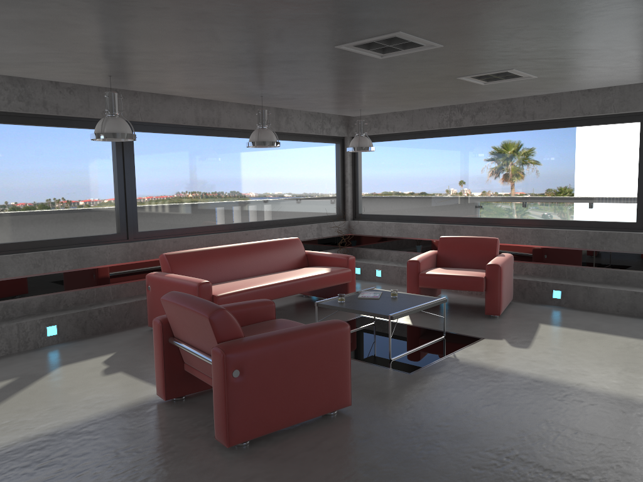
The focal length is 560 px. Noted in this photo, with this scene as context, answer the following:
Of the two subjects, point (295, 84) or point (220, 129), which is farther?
point (220, 129)

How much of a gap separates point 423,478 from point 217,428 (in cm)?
130

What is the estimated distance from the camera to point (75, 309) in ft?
20.5

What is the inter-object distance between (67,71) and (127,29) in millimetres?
1563

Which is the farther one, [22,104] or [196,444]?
[22,104]

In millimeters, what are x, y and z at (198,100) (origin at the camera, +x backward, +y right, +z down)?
(-7497, -1653, -1889)

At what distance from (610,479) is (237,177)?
6.32 metres

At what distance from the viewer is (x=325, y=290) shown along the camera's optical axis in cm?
781

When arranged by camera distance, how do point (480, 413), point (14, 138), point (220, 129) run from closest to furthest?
1. point (480, 413)
2. point (14, 138)
3. point (220, 129)

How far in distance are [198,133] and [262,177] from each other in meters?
1.35

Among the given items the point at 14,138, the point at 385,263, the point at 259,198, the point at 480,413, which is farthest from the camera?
the point at 385,263

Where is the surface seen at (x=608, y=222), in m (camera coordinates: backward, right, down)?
(-7.27, 3.74, -0.24)

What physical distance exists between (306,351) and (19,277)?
384 centimetres

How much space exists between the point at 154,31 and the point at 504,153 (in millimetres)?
5966

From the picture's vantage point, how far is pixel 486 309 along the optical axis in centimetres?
671

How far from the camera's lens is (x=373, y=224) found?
9.66 m

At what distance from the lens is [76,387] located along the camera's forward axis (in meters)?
4.65

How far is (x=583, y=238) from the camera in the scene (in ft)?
24.2

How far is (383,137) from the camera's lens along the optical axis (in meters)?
9.51

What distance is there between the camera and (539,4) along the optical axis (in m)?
3.12

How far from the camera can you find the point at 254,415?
11.6ft

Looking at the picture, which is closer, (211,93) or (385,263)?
(211,93)

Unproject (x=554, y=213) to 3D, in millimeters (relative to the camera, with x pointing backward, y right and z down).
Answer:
(-7775, 3257, -381)
